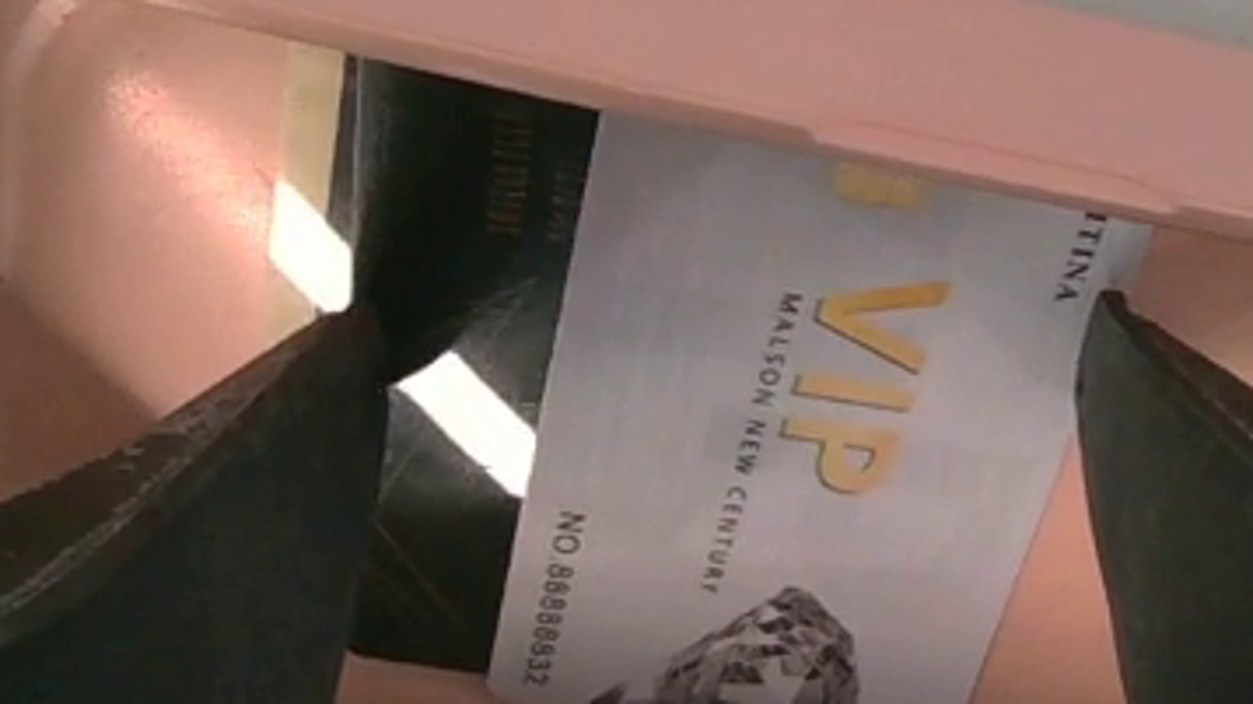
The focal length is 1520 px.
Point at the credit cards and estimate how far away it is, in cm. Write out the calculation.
Position in the image: (789, 450)
Edges: (543, 397), (1046, 505)
Size in the image = √((1046 − 543)² + (505 − 397)²) = 514 px
Actual size ≈ 5.5 cm
Distance from the camera = focal length × actual size / size in the image = 1520 × 5.5 / 514 = 16.3 cm
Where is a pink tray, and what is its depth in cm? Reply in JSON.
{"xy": [929, 82], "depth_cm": 10.7}
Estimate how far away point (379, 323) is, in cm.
14.4
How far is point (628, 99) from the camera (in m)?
0.094
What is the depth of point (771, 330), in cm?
15.3
